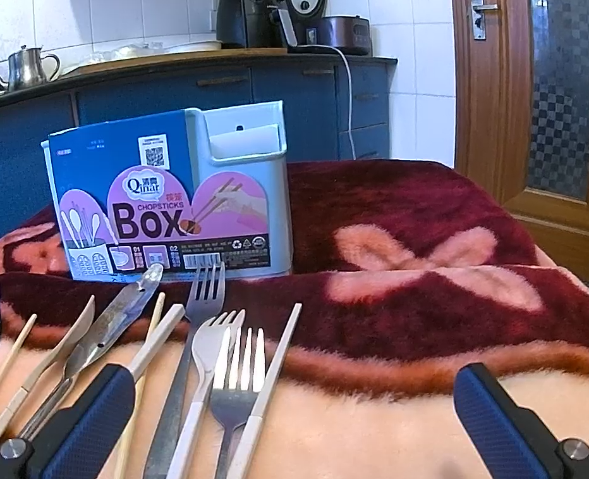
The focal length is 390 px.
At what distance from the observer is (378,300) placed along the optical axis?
0.741ft

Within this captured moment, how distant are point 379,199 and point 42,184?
59.4 centimetres

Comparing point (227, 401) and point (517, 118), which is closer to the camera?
point (227, 401)

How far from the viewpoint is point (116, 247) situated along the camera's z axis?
26.3 cm

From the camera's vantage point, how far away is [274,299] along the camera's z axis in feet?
0.773

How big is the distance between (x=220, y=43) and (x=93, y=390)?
4.212 ft

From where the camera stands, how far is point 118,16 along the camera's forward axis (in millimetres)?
1056

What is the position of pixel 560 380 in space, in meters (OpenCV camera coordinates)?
(0.129, 0.067, 0.146)

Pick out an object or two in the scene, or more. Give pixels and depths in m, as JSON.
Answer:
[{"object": "pink-and-maroon fleece blanket", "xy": [387, 449], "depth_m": 0.131}]

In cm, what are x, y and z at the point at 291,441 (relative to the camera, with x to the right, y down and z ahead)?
(-0.1, 8.0, 14.0)

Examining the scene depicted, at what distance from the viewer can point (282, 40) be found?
1.179m

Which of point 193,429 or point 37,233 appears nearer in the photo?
point 193,429

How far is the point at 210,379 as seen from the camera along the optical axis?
172 mm

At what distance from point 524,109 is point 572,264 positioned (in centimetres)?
61.4

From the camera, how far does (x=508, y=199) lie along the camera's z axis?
1.326 meters

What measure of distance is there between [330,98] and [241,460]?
3.994 ft

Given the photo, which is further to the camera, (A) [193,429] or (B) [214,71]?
(B) [214,71]

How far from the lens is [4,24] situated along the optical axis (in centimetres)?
76.9
